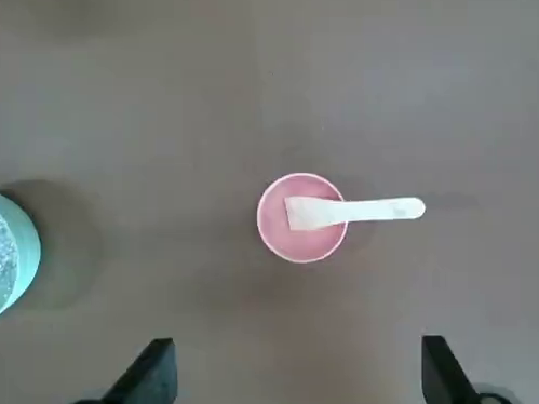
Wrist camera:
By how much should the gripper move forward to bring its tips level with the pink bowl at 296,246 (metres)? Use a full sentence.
The approach-axis offset between the TCP and the pink bowl at 296,246 is 0.418m.

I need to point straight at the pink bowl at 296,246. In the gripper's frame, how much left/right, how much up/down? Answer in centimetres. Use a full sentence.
The alignment correction needed for the pink bowl at 296,246 in the tool frame is 3.3cm left and 7.0cm down.

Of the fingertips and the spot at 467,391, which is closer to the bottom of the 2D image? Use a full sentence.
The spot at 467,391 is closer to the bottom edge than the fingertips.

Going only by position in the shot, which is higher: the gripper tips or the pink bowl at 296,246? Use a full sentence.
The pink bowl at 296,246 is higher in the shot.

